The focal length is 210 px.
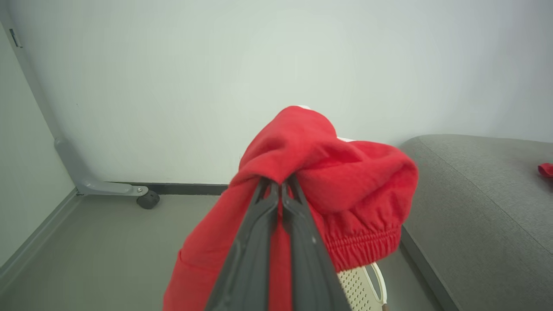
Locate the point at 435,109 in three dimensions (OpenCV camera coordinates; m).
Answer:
(0.514, -0.182, 0.670)

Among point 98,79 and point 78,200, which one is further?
point 78,200

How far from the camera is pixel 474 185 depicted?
1.524ft

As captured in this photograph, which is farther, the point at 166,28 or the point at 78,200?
the point at 78,200

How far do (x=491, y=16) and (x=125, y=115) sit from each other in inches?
40.85

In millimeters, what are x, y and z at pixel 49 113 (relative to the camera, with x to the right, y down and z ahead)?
(-621, -141, 537)

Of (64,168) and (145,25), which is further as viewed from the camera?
(64,168)

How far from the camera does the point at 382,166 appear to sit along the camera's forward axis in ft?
0.383

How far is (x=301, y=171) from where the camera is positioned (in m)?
0.114

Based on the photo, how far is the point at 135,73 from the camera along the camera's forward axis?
0.530 meters

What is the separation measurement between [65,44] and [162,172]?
414 mm

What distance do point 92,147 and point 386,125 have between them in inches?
37.02

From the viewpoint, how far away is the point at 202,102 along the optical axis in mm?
593

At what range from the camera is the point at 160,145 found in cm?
65.6

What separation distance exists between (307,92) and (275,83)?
0.097 metres

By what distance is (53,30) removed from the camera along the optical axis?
0.452 m

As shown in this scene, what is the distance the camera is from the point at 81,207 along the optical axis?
668 millimetres

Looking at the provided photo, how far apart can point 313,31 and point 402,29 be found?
0.233 m

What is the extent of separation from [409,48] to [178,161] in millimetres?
765

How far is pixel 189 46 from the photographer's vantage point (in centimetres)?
51.0

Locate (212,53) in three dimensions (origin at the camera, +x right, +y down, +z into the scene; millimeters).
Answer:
(-164, -281, 525)
